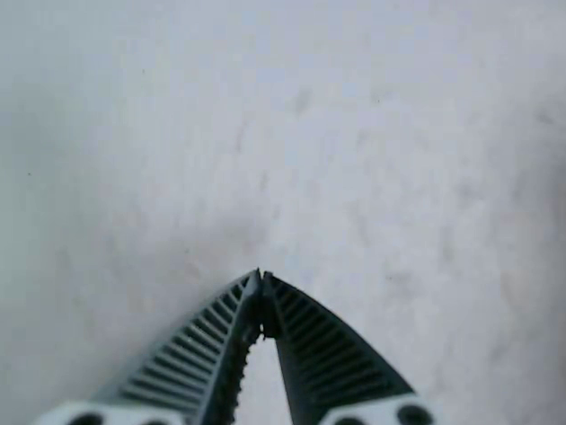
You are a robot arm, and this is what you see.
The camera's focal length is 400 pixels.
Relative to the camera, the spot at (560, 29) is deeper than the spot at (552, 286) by 3.3 cm.
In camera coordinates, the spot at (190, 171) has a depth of 16.5 cm.
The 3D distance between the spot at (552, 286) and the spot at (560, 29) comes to 12.1 cm.
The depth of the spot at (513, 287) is 15.3 cm.
